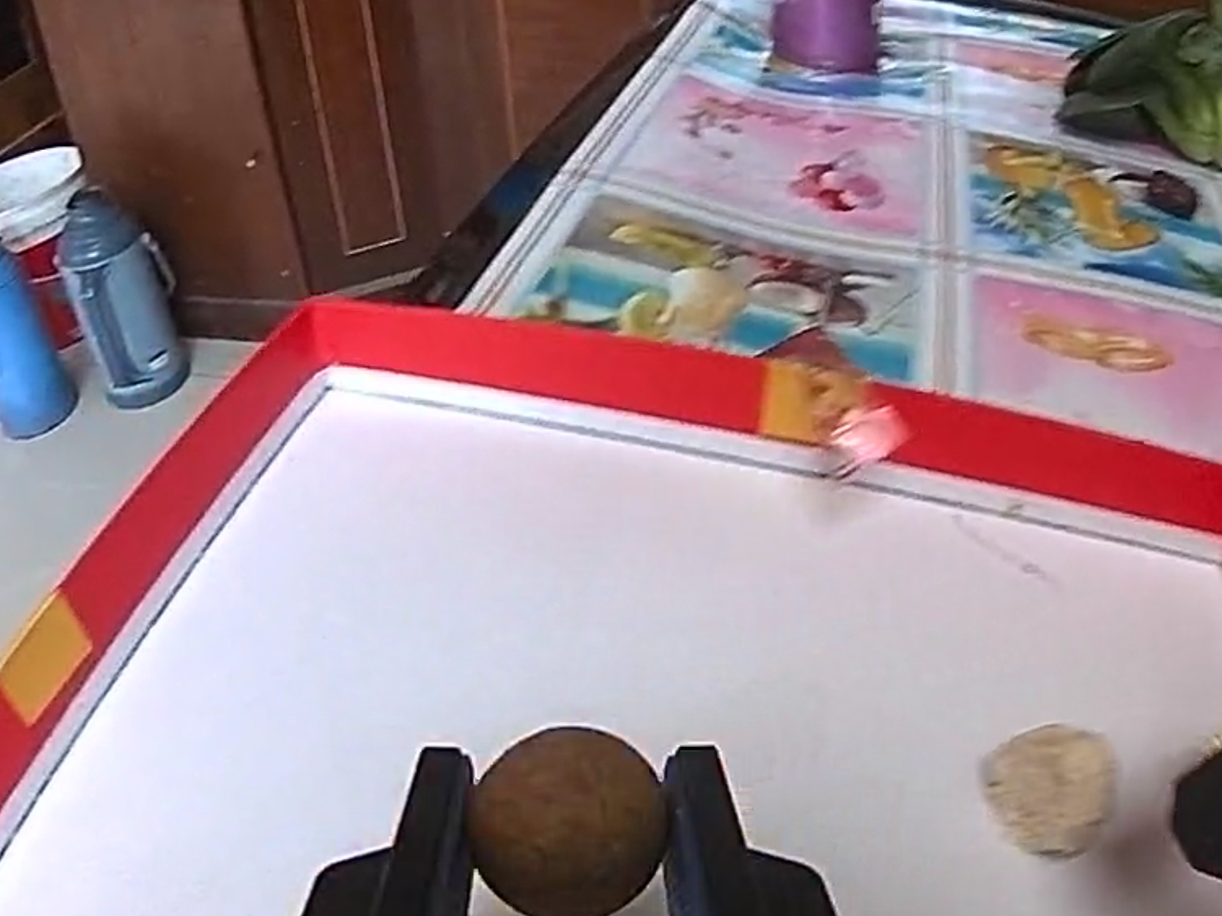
Query: Would a ruler show the brown round fruit at pixel <567, 819> as wider than 2 inches?
Result: no
Query: Range to the brown round fruit at pixel <567, 819>?
Result: roughly 4.2 inches
